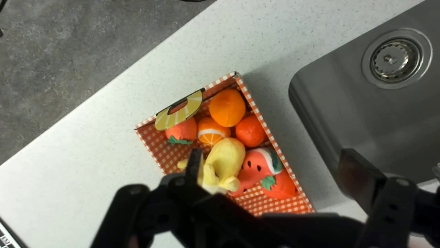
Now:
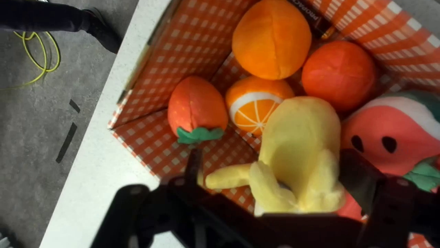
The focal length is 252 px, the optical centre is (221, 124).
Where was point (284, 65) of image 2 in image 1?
[230, 123]
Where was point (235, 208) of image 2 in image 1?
on the gripper
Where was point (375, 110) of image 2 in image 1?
[258, 153]
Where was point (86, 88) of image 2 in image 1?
[17, 15]
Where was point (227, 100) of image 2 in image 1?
[198, 127]
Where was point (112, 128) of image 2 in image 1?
[136, 129]
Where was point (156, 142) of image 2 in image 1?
[156, 139]
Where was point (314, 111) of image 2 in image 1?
[237, 148]
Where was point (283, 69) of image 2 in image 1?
[229, 124]
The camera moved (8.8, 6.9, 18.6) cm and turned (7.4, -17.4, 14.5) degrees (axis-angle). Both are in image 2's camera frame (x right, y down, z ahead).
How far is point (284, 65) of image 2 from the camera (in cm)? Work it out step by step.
In image 1: (230, 123)
Lens distortion: small
Without the rotation = (230, 123) rotated by (-7.4, 17.4, -14.5) degrees = (313, 144)
Parallax in y = 144 - 65 = 79 px
Pixels from centre = 144 - 124 = 20 px
Depth = (focal length * move down - pixels from centre * move ahead) / parallax = (252 * 6.9 - 20 * 18.6) / 79 = (1738.8 - 372) / 79 = 1366.8 / 79 = 17.3 cm
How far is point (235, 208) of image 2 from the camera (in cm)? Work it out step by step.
In image 1: it moves with the camera, so can't triangulate
Estimated depth: about 9.1 cm
